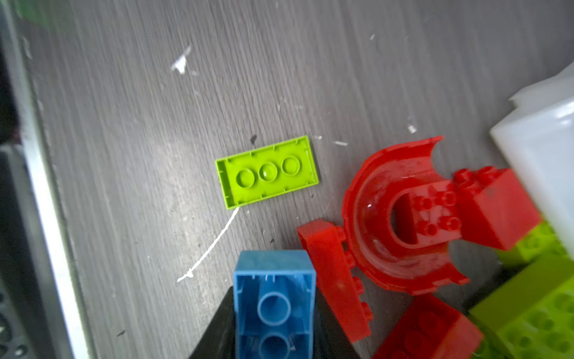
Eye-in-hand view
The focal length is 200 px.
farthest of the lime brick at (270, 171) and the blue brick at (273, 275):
lime brick
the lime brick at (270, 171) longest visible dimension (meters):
0.065
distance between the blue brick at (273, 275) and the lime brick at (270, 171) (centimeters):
7.4
